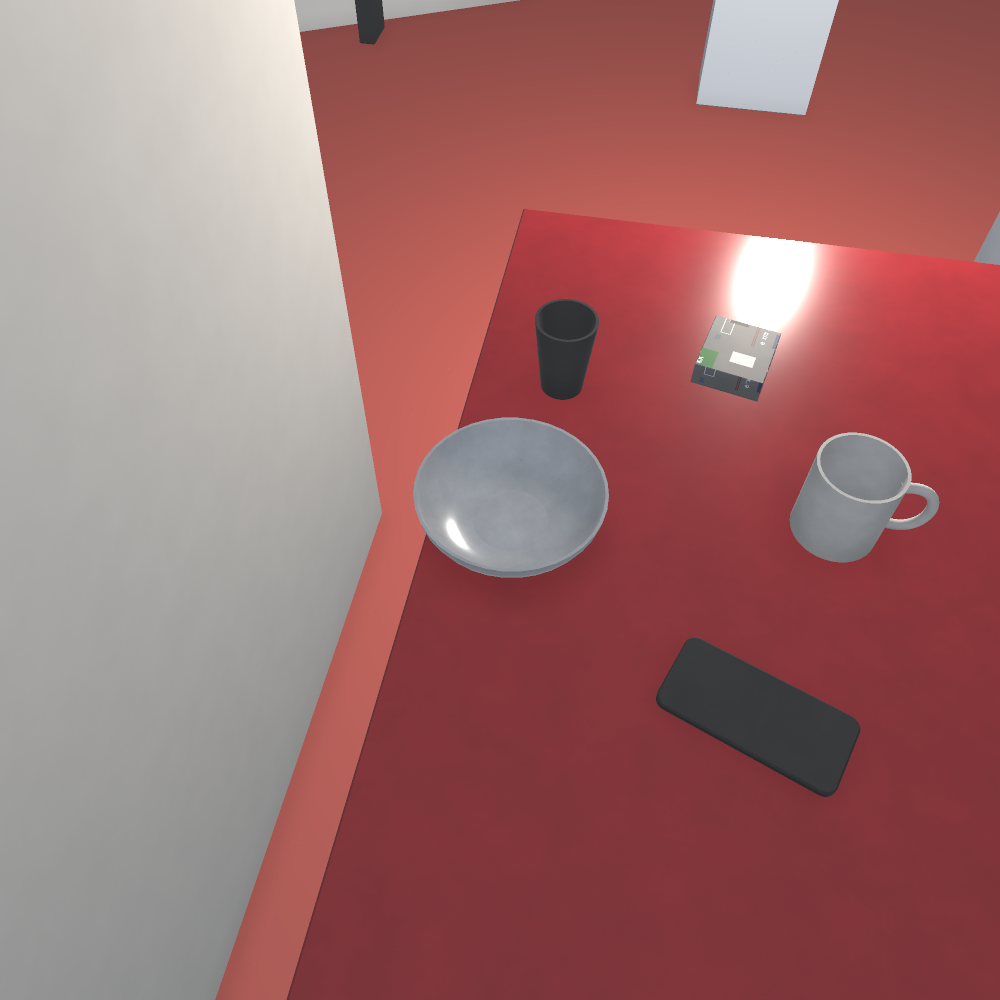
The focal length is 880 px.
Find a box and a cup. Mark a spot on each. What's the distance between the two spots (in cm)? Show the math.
Box: pixel (735, 358), depth ≈ 96.3 cm
Cup: pixel (562, 354), depth ≈ 89.9 cm
Gap across the image ≈ 19.3 cm
Depth gap = 96.3 - 89.9 = 6.4 cm
Straight-line distance = √(gap across the image² + depth gap²) = √(19.3² + 6.4²) = 20.3 cm
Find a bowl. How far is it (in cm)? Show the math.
Position in the image: (511, 496)
Edges: (414, 498), (608, 498)
Size in the image = 608 - 414 = 194 px
Real size ≈ 18.2 cm
Distance = focal length · real size / size in the image = 880 · 18.2 / 194 = 82.6 cm
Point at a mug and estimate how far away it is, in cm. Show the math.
Position in the image: (847, 517)
Edges: (803, 546), (903, 457)
Size in the image = √((903 - 803)² + (546 - 457)²) = 134 px
Real size ≈ 11.9 cm
Distance = focal length · real size / size in the image = 880 · 11.9 / 134 = 78.1 cm
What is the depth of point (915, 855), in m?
0.672
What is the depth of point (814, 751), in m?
0.713
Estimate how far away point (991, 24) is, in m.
3.160
